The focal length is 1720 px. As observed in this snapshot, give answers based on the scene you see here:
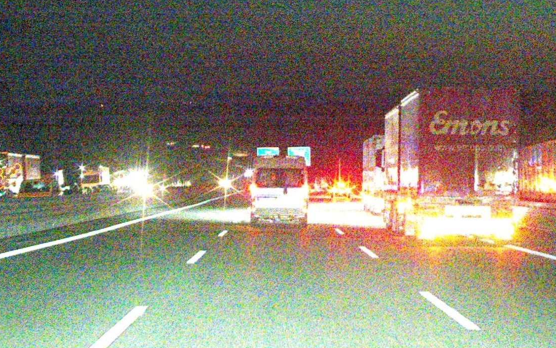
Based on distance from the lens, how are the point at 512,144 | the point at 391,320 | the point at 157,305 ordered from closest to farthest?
1. the point at 391,320
2. the point at 157,305
3. the point at 512,144

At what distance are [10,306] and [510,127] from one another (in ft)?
75.7

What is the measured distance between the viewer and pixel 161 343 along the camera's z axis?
1652cm

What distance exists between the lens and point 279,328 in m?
18.3

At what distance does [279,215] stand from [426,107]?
41.3 ft

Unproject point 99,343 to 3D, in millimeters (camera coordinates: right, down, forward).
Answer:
(-1707, 1610, 16469)

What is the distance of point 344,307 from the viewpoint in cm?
2165

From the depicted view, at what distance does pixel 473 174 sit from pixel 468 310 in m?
21.0

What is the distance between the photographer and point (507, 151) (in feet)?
138

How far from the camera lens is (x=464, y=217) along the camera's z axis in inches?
1677

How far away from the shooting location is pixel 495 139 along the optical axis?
138ft

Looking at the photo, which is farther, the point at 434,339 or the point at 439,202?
the point at 439,202

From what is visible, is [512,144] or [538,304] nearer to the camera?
[538,304]

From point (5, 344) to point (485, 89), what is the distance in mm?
27245

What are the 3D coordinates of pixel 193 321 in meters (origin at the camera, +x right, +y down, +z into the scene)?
(-0.93, 1.61, 18.89)

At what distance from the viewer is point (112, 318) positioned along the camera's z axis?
19.5m

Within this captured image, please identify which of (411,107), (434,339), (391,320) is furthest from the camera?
(411,107)

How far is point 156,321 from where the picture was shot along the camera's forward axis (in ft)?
61.9

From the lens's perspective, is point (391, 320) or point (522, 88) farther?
point (522, 88)

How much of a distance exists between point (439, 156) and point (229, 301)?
790 inches

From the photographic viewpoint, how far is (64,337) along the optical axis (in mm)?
17171

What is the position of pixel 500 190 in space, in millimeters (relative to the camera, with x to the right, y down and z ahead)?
(5455, 387, 42069)

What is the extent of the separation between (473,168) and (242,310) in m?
21.9
